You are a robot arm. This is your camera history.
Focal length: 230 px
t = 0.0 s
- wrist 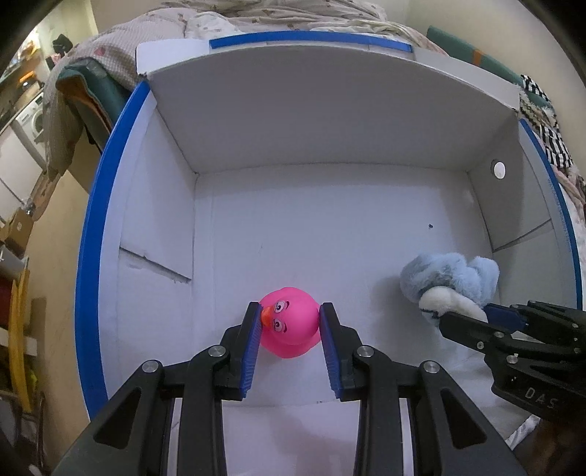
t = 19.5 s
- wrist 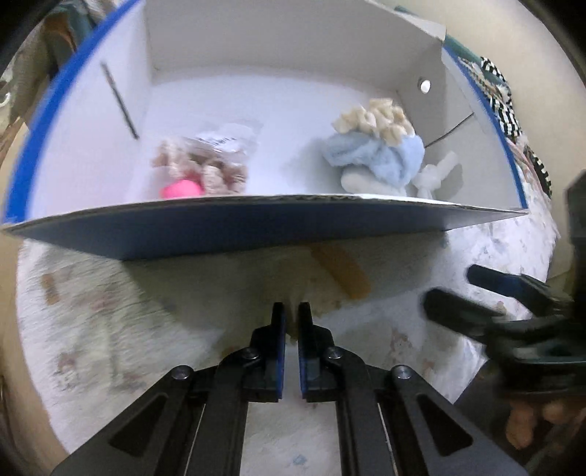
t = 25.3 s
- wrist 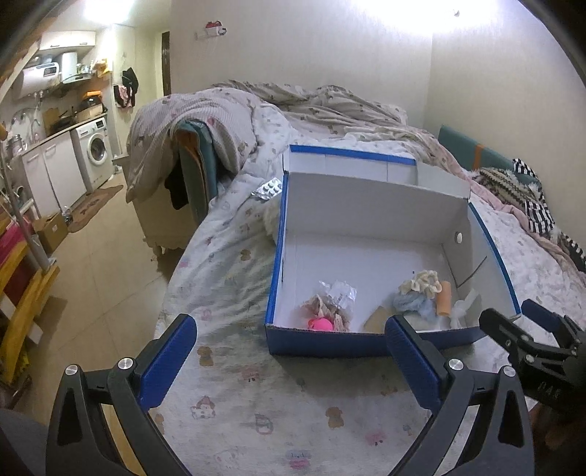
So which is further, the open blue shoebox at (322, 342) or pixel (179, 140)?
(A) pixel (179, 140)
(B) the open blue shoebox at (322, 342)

A

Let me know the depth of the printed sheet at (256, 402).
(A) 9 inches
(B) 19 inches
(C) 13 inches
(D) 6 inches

A

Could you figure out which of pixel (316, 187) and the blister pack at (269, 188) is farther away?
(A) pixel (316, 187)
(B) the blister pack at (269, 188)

B

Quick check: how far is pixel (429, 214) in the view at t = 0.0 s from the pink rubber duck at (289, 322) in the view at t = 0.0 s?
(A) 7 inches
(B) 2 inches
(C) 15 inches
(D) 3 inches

A

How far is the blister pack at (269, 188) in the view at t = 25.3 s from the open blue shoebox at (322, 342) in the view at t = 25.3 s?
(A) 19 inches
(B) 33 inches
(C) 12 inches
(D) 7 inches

A

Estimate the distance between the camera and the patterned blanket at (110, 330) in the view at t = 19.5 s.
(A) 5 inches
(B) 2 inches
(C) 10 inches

A

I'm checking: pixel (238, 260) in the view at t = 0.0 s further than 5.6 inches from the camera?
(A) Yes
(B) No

A

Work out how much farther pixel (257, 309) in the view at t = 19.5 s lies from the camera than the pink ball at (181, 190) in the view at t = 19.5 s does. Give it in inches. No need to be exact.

1 inch

